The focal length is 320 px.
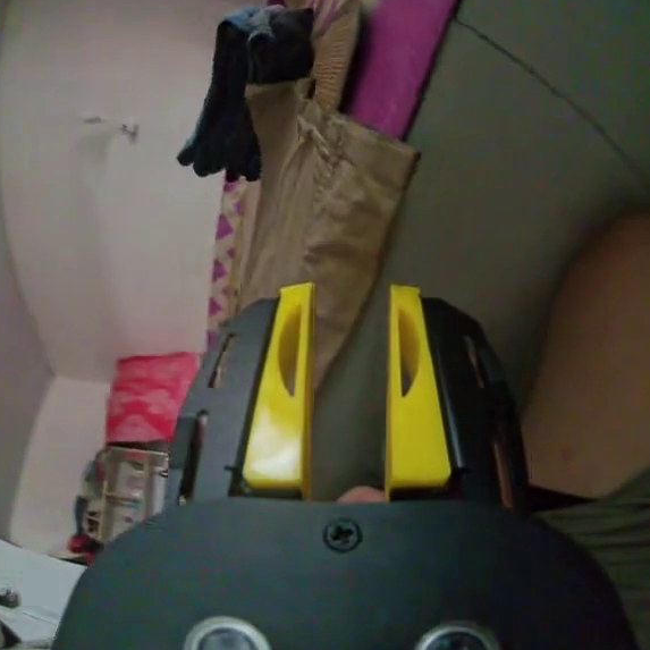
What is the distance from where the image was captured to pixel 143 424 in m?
2.95

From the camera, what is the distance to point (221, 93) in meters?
0.52

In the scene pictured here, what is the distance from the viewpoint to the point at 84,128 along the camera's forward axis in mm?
1703

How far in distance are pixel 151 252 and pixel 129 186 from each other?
605 millimetres

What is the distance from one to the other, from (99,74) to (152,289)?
1880 millimetres

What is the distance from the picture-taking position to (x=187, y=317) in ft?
10.07

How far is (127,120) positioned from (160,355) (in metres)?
2.41

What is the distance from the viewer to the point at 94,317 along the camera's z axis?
287.9 centimetres

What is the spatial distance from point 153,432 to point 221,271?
1.75 meters

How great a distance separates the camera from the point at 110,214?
222.1 centimetres

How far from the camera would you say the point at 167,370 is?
3.29 m

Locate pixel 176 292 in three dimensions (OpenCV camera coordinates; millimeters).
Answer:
(-1393, -279, 2847)

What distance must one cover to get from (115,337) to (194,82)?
103.78 inches

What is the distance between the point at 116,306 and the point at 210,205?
58.61 inches

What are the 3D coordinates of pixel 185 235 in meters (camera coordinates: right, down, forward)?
(-1.163, -0.708, 2.467)

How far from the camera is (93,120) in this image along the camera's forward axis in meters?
1.67

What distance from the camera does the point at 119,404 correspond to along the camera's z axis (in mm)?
3024

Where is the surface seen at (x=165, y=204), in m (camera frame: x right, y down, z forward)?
(-1.273, -0.901, 2.253)
